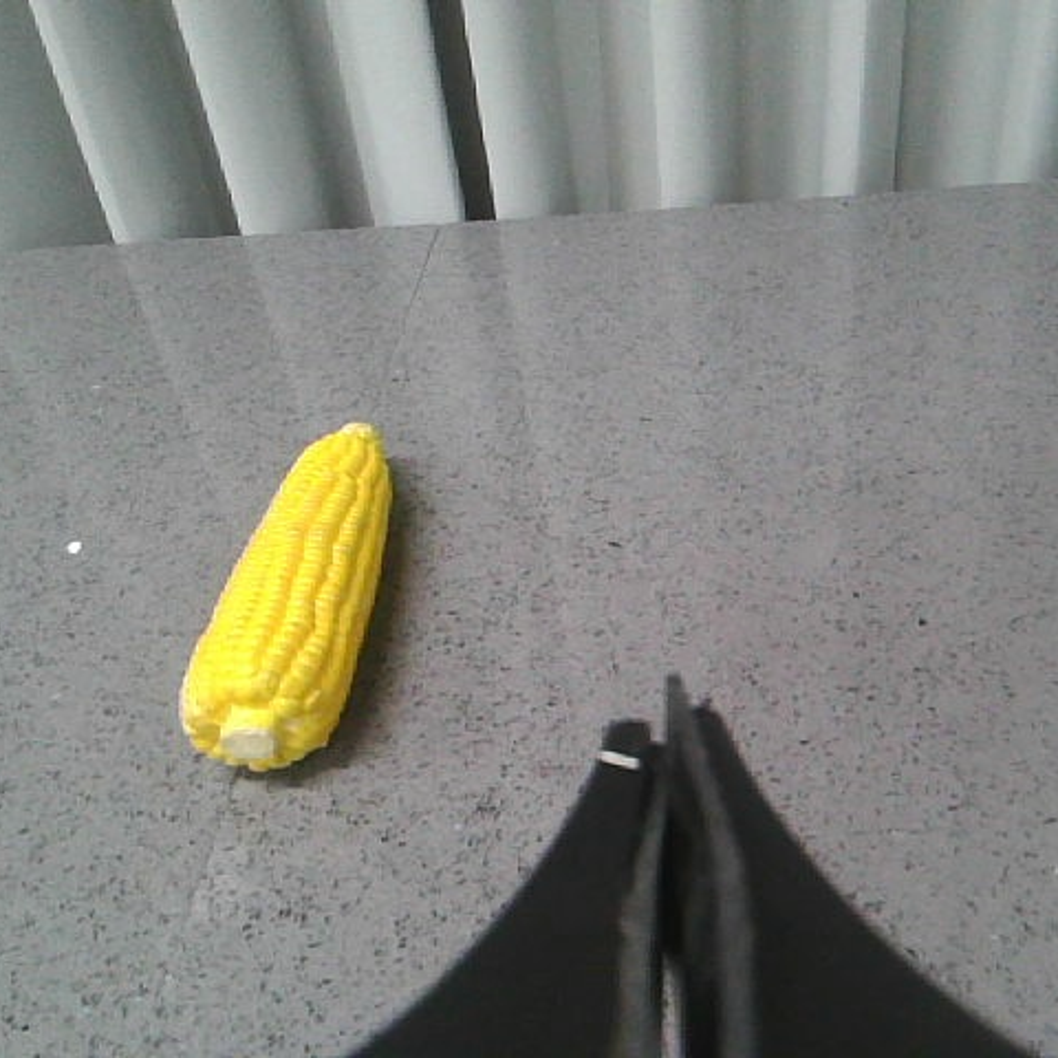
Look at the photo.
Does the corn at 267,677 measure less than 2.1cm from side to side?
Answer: No
